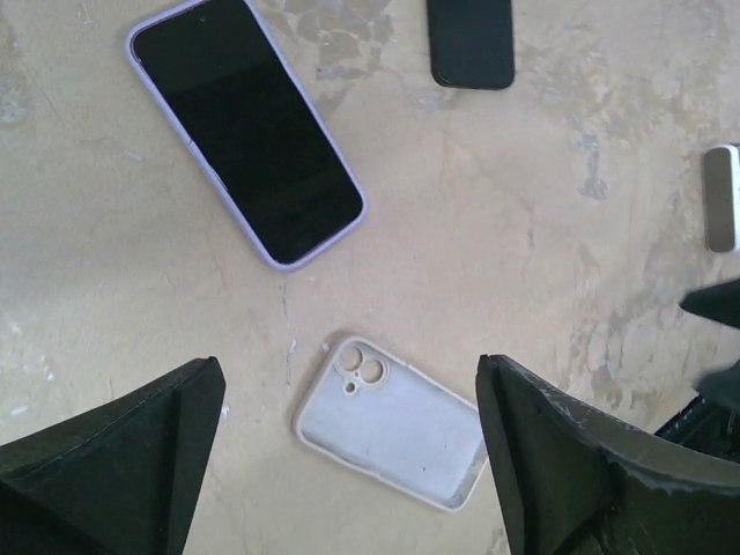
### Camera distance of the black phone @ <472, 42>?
0.353 meters

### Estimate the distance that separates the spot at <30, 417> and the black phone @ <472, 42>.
0.356 meters

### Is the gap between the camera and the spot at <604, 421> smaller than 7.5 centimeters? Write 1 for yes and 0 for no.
0

